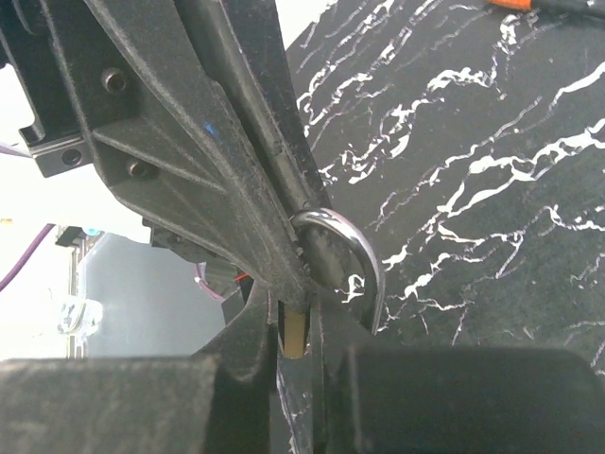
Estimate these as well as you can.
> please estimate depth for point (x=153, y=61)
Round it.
about 0.09 meters
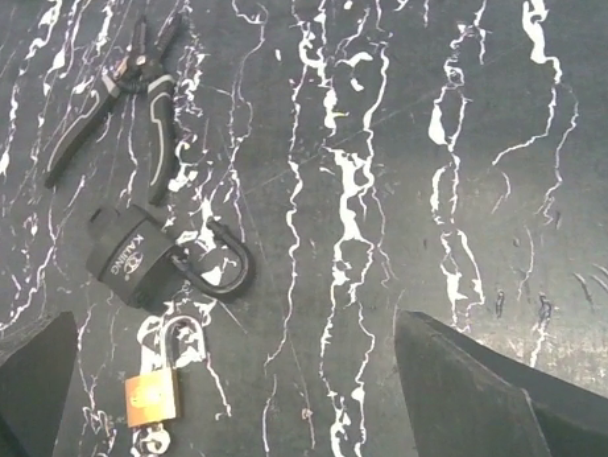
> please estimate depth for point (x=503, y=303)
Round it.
about 0.31 meters
